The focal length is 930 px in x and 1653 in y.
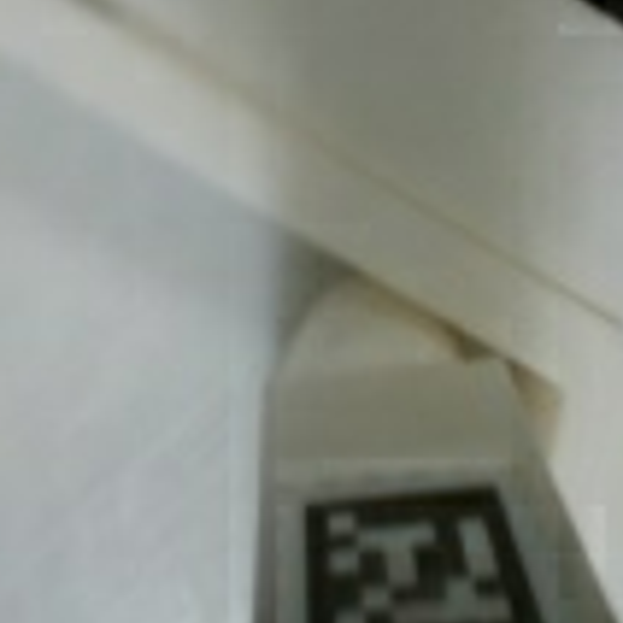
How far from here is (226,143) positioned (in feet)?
0.380

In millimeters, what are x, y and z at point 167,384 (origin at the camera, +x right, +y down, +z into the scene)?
(-22, 6, 146)

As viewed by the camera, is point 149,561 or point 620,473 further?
point 149,561

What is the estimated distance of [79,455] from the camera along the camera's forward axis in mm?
147

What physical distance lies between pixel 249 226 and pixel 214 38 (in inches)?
1.21

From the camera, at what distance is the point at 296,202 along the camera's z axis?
0.117 meters

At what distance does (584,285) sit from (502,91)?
18mm

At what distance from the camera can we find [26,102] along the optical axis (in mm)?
141

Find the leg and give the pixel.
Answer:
(426, 555)

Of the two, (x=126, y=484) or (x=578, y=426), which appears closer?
(x=578, y=426)

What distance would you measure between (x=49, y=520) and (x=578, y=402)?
0.268ft

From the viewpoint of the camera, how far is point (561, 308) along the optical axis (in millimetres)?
117

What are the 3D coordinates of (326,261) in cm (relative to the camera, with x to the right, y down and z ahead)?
(0.2, -0.4, 14.3)

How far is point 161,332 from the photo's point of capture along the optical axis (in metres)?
0.145

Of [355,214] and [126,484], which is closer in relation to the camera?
[355,214]

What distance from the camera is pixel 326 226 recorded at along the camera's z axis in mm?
117

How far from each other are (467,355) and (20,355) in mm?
69

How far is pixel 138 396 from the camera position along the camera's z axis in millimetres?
146
